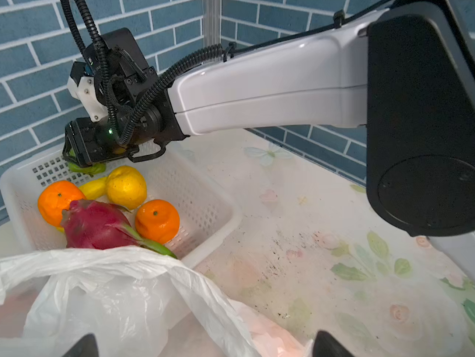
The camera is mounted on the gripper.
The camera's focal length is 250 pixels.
With respect to the white perforated basket at (x=211, y=215), is the dragon fruit at (x=95, y=225) on the right or the left as seen in the photo?
left
Is the orange at (x=157, y=222) too wide to fit in a gripper that opens to 0.035 meters?
Yep
The location of the white perforated basket at (x=211, y=215): how do I move the orange at (x=157, y=222) there, using the camera's left/right, up/down and forward/back? (in metres) Use signs: + is right and up and forward.
[0.089, 0.010, -0.005]
